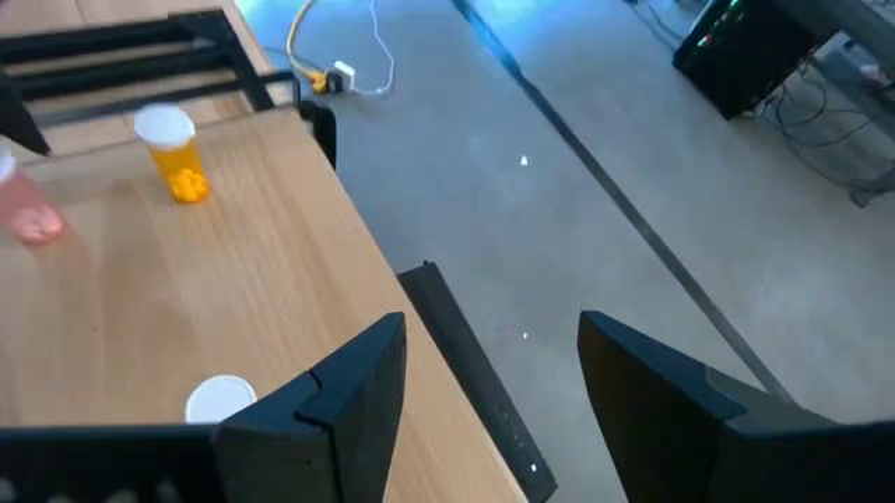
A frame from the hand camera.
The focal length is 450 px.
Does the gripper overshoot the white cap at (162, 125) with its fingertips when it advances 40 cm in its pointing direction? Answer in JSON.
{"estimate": true}
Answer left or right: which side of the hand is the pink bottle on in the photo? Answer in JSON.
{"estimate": "left"}
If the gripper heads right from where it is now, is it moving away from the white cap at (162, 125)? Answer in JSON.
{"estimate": true}
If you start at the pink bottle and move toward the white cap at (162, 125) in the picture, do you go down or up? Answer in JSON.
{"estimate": "up"}
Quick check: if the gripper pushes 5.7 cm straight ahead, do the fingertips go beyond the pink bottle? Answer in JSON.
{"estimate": false}
